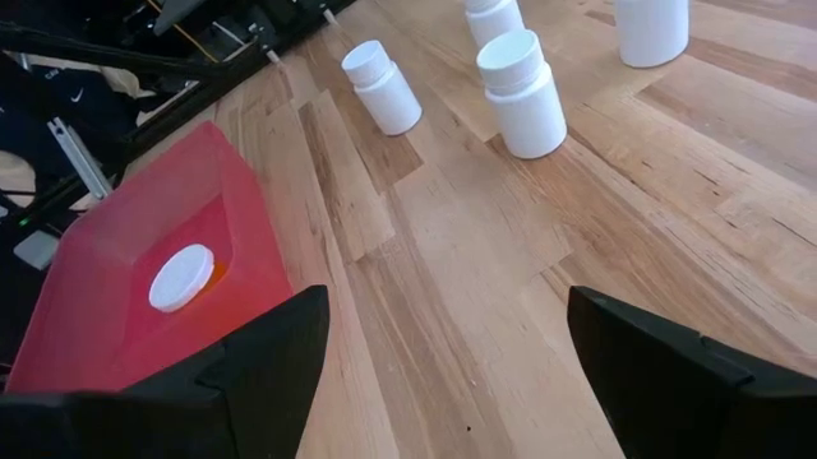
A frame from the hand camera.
Tapping the round white cap located at (367, 61) on its left side as the camera sees it: will that move the round white cap located at (367, 61) away from the small cylindrical pill bottle located at (515, 69)?
No.
If someone pokes the left side of the round white cap located at (367, 61) from the camera's perspective, does it slide farther or closer with respect to the small cylindrical pill bottle located at (515, 69)?
Closer.
